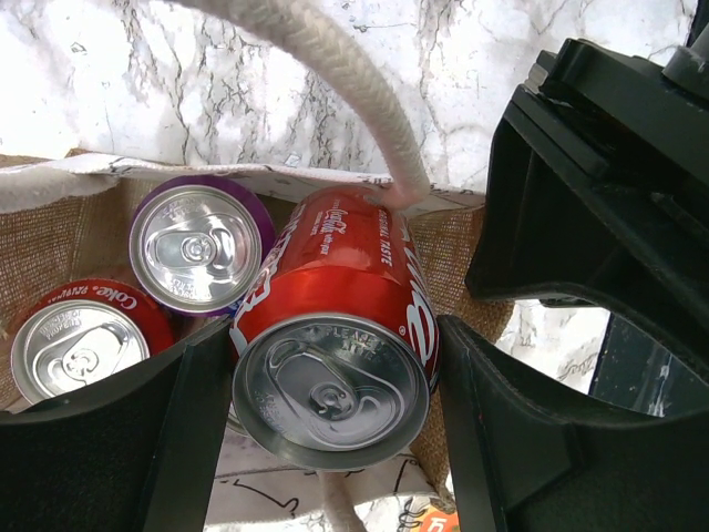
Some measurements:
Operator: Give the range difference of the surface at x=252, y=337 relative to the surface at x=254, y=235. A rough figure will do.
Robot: Close to -7 centimeters.
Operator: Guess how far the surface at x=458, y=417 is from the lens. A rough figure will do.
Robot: About 11 centimeters.
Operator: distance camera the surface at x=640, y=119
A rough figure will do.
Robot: Estimated at 10 centimeters.
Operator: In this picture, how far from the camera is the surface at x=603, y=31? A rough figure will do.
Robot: Around 32 centimeters.
